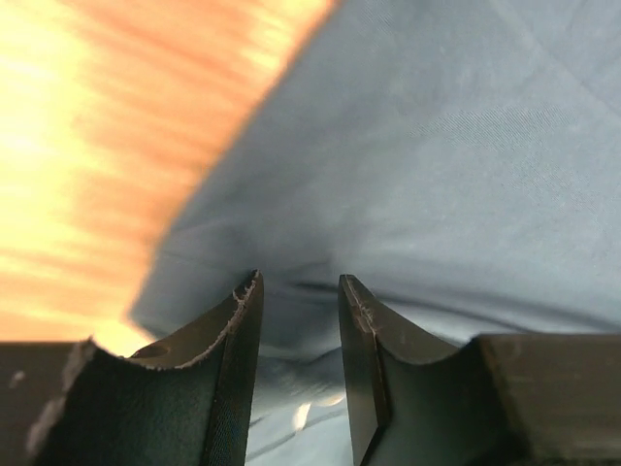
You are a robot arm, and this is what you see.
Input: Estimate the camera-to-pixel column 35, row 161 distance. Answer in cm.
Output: Approximately 12.0 cm
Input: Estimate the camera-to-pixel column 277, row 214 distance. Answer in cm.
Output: Approximately 14.6 cm
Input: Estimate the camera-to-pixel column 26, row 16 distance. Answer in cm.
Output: Approximately 10.5 cm
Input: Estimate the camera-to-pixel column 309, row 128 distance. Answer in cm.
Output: Approximately 13.6 cm
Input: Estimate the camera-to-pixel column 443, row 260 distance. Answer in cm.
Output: Approximately 17.6 cm
